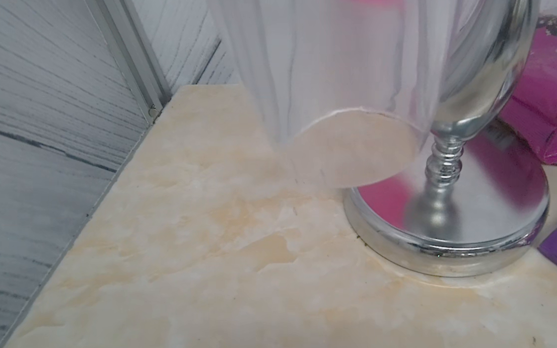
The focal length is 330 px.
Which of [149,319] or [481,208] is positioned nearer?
[481,208]

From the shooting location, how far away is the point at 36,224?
1.069ft

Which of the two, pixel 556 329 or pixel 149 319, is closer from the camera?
pixel 556 329

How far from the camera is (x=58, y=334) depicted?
0.239 metres

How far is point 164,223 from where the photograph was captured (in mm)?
310

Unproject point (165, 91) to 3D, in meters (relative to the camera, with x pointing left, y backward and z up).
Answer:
(0.144, -0.488, 0.096)

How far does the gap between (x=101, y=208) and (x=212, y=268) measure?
0.142 meters

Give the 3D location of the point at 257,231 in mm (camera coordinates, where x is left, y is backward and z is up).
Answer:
(15, -275, -46)

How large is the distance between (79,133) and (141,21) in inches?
6.22

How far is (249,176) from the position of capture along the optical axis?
0.338 meters

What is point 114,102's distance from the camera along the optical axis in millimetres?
421

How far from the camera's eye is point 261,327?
8.15 inches

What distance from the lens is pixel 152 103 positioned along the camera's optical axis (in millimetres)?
475

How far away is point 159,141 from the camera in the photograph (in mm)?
391

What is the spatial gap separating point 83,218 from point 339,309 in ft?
0.832

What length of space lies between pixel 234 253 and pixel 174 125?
19.3 cm

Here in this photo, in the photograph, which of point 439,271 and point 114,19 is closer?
point 439,271

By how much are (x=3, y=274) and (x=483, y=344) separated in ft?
1.170

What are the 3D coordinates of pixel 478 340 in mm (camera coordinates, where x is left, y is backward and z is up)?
(-118, -171, -92)

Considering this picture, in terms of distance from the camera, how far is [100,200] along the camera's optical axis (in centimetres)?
34.6

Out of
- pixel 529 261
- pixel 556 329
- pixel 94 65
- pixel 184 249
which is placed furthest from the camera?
pixel 94 65

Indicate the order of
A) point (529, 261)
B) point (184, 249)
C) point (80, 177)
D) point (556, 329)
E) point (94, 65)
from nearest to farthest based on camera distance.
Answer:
point (556, 329), point (529, 261), point (184, 249), point (80, 177), point (94, 65)
